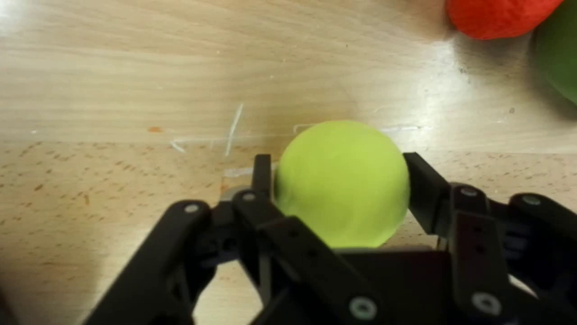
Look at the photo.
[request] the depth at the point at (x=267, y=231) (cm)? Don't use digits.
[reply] Nine centimetres.
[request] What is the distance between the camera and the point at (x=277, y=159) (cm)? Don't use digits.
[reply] Eighteen centimetres.
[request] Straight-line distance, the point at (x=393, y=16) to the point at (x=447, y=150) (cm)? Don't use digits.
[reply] Eight centimetres.
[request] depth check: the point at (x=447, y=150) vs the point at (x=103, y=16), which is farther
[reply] The point at (x=447, y=150).
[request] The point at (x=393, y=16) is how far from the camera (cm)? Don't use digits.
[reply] Sixteen centimetres.
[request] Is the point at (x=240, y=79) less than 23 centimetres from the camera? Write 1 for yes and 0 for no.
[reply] 1
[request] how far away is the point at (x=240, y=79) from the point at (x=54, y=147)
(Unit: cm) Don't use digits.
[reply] Nine centimetres.
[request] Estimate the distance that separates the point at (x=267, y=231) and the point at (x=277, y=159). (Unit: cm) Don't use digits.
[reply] Nine centimetres.
